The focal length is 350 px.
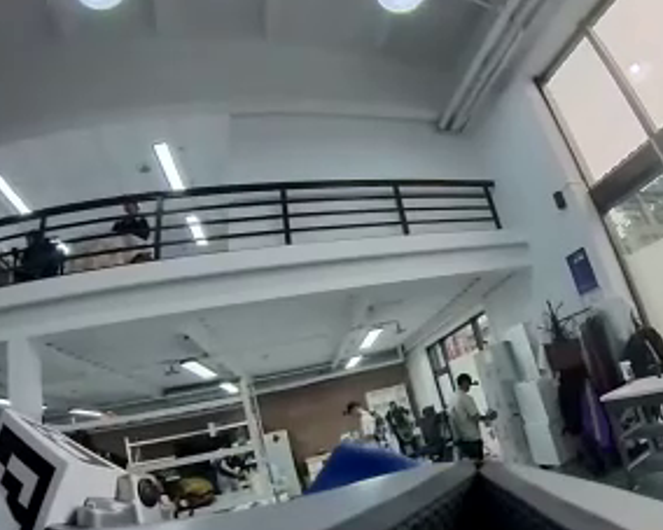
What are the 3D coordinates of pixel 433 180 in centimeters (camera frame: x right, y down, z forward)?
(115.7, -103.0, 409.5)

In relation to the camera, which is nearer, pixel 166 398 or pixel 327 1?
pixel 327 1

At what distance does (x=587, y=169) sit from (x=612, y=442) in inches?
110.29

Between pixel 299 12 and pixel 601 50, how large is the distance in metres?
3.530

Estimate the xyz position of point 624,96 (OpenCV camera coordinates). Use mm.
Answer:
(2562, -1730, 2369)

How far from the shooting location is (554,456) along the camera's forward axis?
9.020 feet

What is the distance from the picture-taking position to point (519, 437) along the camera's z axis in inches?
133.72

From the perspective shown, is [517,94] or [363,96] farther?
[363,96]

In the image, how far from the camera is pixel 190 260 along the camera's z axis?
3.221 m

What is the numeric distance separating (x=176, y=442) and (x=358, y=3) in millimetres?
7868

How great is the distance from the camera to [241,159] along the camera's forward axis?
13.503 feet

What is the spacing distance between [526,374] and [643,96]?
126.53 inches

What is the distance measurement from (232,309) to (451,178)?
9.624 feet

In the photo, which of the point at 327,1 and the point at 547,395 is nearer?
the point at 547,395

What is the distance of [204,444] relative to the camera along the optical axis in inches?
270.67

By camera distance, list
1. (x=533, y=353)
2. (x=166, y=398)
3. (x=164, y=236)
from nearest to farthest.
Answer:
1. (x=533, y=353)
2. (x=164, y=236)
3. (x=166, y=398)

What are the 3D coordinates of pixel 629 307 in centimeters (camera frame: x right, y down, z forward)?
(241.5, 33.1, 217.6)

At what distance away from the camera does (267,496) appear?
8.965 feet

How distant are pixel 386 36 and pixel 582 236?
3658mm

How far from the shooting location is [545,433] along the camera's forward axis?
2894 mm

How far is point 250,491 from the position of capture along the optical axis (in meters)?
2.910

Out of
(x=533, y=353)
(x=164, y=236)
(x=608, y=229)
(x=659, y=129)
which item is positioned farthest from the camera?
(x=164, y=236)

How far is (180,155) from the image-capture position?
17.536 feet
